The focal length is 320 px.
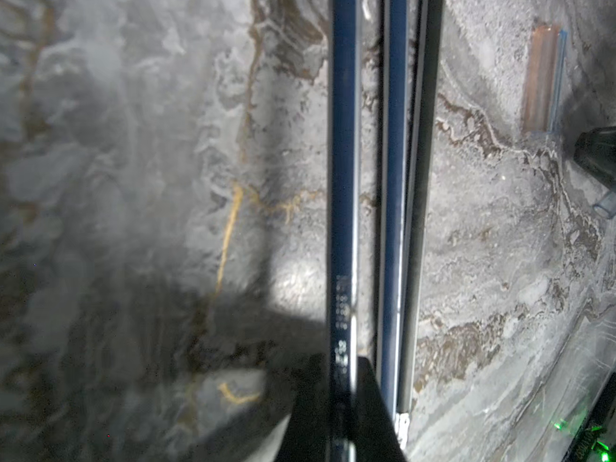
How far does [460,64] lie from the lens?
0.359 ft

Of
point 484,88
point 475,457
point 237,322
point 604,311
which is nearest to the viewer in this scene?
point 237,322

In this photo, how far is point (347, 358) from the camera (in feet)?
0.262

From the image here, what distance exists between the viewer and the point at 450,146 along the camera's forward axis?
0.115 meters

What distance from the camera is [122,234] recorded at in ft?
0.223

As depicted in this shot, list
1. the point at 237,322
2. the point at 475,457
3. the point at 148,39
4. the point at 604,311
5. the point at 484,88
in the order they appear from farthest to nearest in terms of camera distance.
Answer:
1. the point at 604,311
2. the point at 475,457
3. the point at 484,88
4. the point at 237,322
5. the point at 148,39

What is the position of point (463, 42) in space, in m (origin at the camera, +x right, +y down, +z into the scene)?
(0.059, -0.067, 0.108)

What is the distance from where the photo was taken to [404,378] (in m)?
0.123

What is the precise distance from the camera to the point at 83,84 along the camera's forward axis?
0.195 feet

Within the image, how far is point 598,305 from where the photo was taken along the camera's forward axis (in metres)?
0.256

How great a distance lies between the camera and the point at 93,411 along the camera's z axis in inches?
2.86

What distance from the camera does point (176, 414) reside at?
0.268 ft

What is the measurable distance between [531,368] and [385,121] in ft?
0.637

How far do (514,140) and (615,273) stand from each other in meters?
0.248

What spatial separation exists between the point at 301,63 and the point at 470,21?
7.8 cm

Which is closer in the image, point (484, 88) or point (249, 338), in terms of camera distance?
point (249, 338)

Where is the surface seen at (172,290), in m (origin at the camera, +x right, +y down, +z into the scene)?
(-0.029, 0.012, 0.075)

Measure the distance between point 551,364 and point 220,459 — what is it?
23.3 cm

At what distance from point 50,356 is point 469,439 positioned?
181 millimetres

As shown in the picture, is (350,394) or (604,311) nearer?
(350,394)

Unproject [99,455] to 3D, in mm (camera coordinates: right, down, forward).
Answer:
(-42, 43, 75)

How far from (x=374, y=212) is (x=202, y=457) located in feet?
0.250
